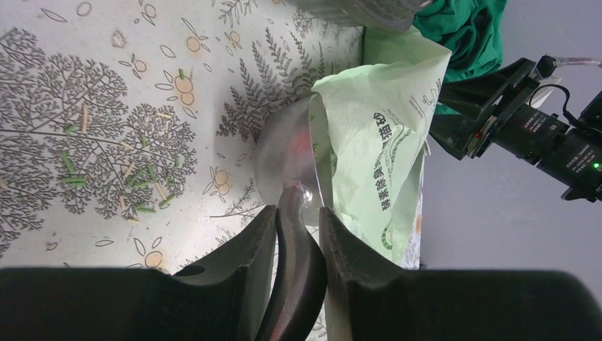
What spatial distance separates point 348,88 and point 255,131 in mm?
71

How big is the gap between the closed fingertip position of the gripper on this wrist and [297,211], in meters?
0.013

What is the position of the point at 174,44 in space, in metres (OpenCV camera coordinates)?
(-0.068, -0.069, 0.160)

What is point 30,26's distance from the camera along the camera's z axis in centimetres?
11.3

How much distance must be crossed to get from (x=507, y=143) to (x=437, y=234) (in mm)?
366

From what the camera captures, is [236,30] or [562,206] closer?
[236,30]

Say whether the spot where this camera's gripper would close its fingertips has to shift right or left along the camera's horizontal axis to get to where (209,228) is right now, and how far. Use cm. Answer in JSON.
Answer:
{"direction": "left", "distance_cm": 5.6}

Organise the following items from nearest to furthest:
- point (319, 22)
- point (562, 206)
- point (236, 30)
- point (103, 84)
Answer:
point (103, 84) < point (236, 30) < point (319, 22) < point (562, 206)

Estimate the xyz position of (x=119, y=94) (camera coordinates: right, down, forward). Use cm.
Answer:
(-8.5, -3.7, 14.0)

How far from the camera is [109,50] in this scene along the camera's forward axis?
0.135 metres

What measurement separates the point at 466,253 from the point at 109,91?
712 mm

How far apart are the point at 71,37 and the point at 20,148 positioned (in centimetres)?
4.9

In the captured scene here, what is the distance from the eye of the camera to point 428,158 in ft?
2.219

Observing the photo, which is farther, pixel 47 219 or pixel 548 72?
pixel 548 72

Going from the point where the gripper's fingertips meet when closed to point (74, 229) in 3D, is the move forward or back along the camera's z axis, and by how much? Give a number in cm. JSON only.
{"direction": "back", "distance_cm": 2.0}

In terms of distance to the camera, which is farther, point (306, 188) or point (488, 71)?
point (488, 71)

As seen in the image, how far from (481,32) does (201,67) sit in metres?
0.480

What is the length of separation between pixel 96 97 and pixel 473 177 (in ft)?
2.196

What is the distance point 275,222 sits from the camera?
129 mm

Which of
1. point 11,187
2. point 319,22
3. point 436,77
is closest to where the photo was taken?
point 11,187

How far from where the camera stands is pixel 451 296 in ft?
0.104

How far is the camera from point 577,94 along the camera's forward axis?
1.726 ft

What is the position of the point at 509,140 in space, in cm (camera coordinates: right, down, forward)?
(24.7, -4.0, 36.0)

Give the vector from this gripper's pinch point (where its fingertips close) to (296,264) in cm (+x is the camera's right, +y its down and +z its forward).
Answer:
(0.0, 1.4, -4.1)

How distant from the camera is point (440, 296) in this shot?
0.104 feet

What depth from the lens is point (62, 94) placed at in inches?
4.81

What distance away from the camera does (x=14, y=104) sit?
0.364 ft
